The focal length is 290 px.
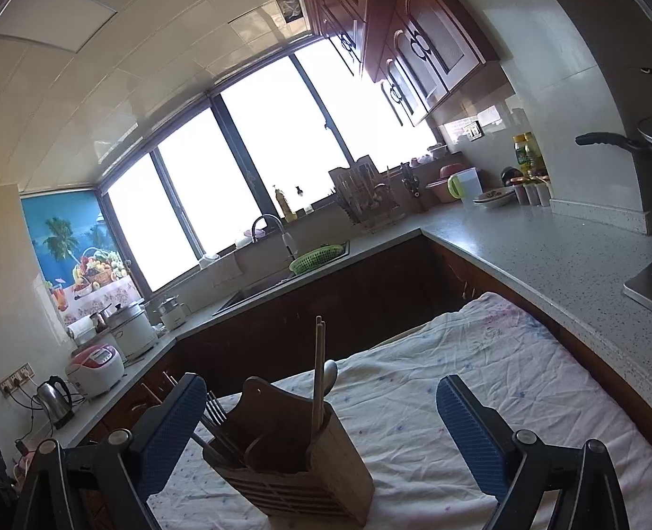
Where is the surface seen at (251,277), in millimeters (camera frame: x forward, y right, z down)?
(1909, -498, 77)

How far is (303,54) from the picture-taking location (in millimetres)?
1748

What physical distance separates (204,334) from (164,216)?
1201mm

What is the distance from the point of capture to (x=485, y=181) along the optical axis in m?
1.456

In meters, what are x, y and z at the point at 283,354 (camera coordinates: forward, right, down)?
(1.428, -0.216, 0.455)

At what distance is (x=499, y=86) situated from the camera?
0.865 m

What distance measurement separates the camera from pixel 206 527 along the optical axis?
0.851ft

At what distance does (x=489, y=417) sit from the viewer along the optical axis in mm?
72

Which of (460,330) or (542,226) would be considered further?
(542,226)

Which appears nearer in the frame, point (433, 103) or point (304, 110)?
point (433, 103)

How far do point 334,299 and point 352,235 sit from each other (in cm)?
56.6

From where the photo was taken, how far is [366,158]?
1.668m

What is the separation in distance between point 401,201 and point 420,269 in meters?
0.500

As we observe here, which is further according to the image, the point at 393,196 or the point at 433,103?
the point at 393,196

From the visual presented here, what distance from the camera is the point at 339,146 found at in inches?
74.33

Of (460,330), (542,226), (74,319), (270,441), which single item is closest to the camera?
(270,441)

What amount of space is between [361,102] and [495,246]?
5.272 ft

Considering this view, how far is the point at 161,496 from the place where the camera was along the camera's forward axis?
341 millimetres

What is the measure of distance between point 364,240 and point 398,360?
1.058m

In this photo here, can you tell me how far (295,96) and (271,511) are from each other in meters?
2.191

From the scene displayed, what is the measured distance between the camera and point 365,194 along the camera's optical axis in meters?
1.562

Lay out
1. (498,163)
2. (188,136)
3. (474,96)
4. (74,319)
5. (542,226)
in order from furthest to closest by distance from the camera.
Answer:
(188,136) > (74,319) > (498,163) > (474,96) > (542,226)

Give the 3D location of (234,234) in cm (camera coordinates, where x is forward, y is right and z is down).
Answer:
(209.2, -67.4, -23.1)
